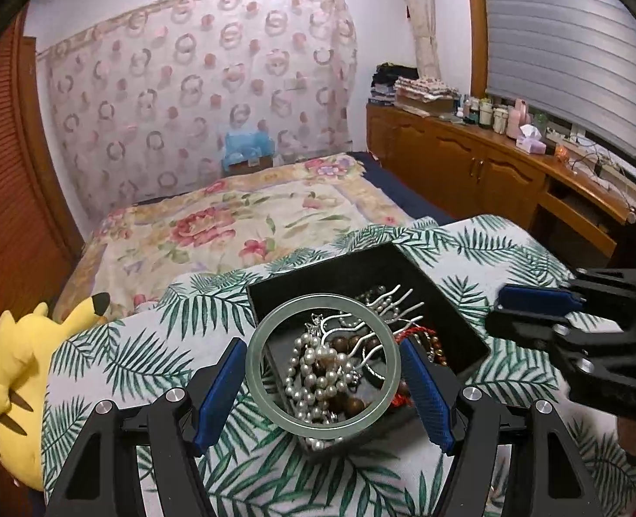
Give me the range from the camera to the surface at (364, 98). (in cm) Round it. 189 cm
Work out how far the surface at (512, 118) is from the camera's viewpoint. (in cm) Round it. 103 cm
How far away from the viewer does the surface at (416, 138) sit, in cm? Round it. 154 cm
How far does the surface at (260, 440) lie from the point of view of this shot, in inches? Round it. 6 in
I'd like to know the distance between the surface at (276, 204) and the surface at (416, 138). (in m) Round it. 1.11 m
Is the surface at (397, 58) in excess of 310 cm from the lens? no
